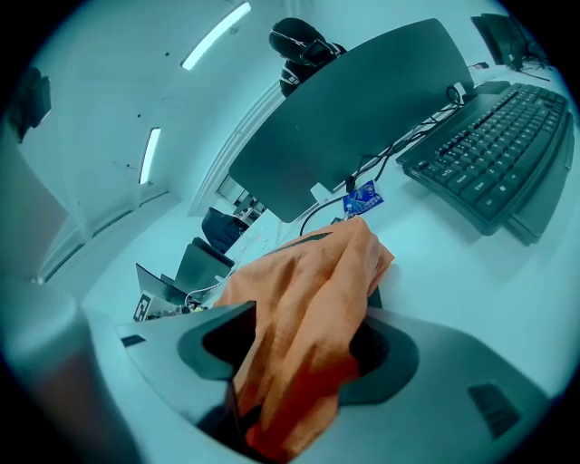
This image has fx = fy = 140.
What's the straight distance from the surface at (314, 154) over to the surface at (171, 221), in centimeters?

~392.3 cm

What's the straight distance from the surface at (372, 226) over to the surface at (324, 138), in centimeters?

~22.3 cm

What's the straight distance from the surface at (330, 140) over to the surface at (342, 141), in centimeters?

~2.8 cm

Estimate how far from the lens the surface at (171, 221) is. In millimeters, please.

~2771 mm

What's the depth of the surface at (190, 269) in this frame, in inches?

~24.8 in

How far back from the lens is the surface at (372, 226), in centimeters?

~19.9 cm

